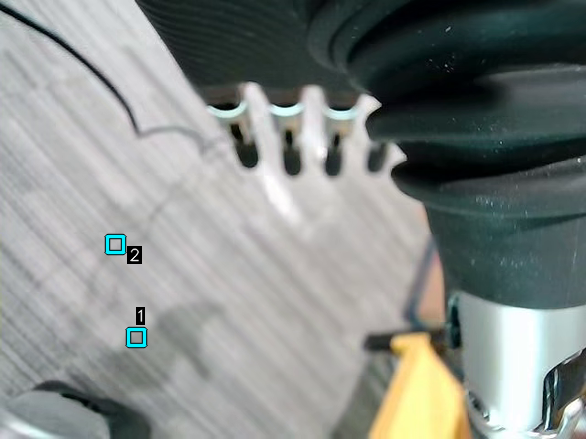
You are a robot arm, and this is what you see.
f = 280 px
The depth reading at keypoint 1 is 50.6 centimetres.
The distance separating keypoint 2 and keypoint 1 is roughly 18.1 centimetres.
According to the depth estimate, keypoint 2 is 53.7 centimetres from the camera.
